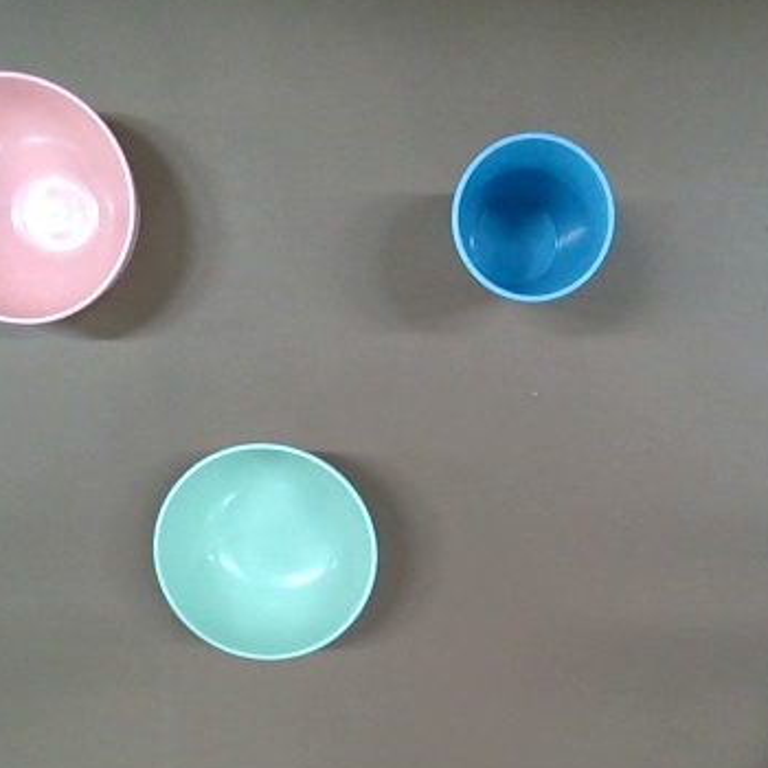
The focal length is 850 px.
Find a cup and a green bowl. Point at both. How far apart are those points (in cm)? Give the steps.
Cup: pixel (534, 207), depth ≈ 52.0 cm
Green bowl: pixel (262, 540), depth ≈ 56.4 cm
Offset across the image ≈ 27.2 cm
Depth offset = 56.4 - 52.0 = 4.4 cm
Straight-line distance = √(offset across the image² + depth offset²) = √(27.2² + 4.4²) = 27.6 cm
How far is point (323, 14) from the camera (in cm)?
50.6
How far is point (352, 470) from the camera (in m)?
0.560
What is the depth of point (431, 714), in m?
0.592
